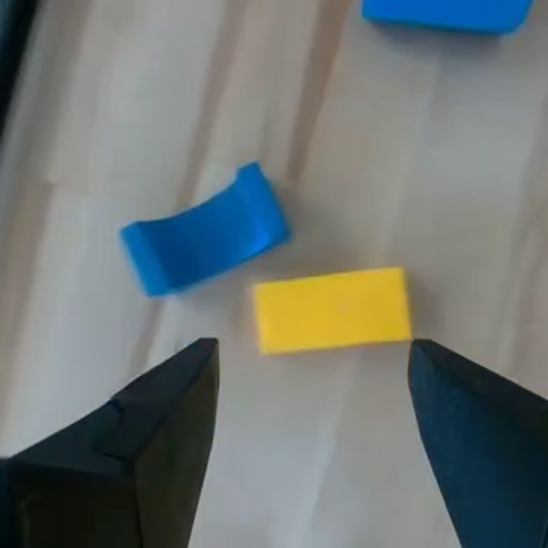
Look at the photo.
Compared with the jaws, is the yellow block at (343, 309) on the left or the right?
right
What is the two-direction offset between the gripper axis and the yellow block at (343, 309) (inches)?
right 0.6 in; down 0.9 in
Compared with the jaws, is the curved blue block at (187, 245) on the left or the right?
left
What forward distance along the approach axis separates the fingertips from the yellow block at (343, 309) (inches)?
3.4 in
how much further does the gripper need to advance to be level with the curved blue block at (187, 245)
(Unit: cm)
10.5 cm
